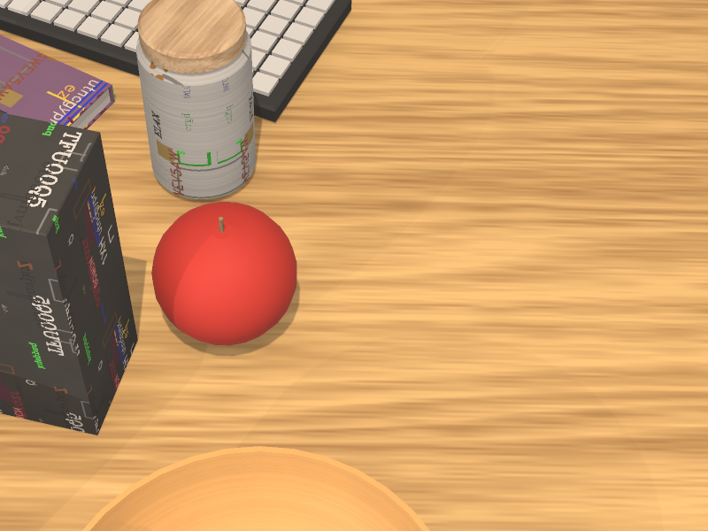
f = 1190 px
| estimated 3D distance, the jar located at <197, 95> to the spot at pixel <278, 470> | 225 mm |
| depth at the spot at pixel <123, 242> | 743 mm |
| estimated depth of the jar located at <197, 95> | 689 mm |
